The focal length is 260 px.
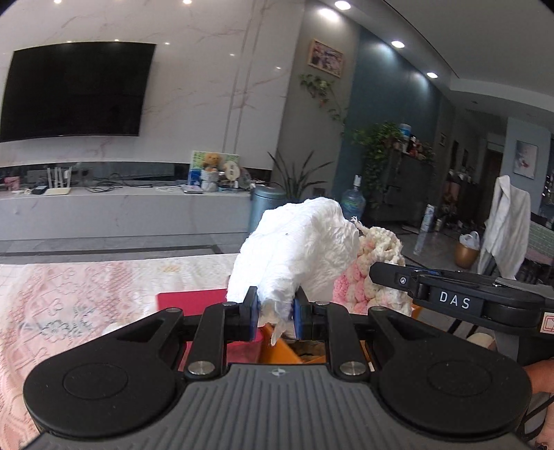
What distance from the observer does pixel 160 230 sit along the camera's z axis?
168.7cm

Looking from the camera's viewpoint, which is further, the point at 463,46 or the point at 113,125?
the point at 463,46

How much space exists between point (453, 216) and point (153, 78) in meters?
4.875

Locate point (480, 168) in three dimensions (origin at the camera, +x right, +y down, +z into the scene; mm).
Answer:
(4219, -1327, 4147)

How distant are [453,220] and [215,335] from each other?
5.069m

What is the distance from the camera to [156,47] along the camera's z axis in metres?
1.373

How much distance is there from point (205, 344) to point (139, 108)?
185.8cm

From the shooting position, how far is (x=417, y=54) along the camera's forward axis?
8.111ft

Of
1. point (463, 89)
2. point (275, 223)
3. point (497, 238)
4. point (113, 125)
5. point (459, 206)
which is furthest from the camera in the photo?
point (459, 206)

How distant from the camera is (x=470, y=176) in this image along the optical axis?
4.275 meters

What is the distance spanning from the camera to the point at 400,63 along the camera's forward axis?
2580 mm

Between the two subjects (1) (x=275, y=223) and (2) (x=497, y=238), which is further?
(2) (x=497, y=238)

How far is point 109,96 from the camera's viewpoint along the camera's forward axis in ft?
4.203

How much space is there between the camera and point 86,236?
1.399 m

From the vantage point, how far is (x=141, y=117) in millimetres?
1461

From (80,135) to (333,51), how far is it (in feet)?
7.748

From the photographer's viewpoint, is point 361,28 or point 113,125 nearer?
point 113,125

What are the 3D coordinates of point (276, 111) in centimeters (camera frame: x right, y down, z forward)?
(-2.8, -102.7, 206.2)

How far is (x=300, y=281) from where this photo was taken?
140 millimetres

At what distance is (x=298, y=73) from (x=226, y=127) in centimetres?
85.4

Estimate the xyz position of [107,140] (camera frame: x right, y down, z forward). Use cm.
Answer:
(-121.4, -64.9, 146.2)

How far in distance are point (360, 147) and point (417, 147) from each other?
973 millimetres

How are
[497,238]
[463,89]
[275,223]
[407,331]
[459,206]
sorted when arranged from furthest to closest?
[459,206] → [463,89] → [497,238] → [275,223] → [407,331]
